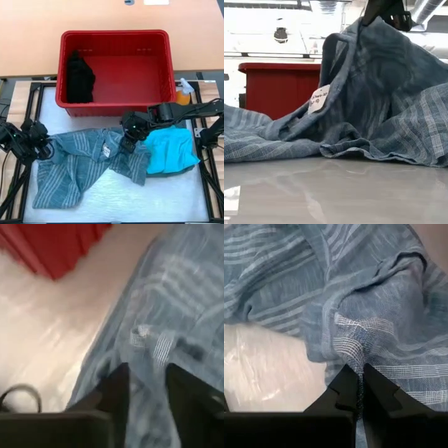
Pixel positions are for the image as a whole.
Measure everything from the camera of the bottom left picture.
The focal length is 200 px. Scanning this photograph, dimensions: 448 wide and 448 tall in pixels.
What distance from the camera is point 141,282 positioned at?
28.6cm

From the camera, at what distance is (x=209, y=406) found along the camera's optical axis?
59 mm

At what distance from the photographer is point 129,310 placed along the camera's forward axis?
0.889 ft

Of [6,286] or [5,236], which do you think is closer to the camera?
[5,236]

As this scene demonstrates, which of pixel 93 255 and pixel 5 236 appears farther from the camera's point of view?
pixel 93 255

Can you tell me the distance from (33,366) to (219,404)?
266 millimetres

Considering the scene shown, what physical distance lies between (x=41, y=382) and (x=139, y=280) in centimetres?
19.7

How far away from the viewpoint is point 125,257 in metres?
0.315

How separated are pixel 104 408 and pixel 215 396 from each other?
3.9cm

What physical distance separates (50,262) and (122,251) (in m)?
0.116

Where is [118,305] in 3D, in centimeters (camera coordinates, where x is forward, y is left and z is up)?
(29.4, -1.0, 4.4)

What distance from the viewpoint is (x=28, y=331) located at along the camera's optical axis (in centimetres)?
29.9

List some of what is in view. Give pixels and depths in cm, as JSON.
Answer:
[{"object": "bin", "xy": [46, 246], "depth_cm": 23.8}]

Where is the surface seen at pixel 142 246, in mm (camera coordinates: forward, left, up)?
(318, -49, 142)

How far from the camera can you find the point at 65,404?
0.267 metres

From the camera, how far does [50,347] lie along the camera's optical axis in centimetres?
29.0

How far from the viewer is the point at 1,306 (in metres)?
0.313
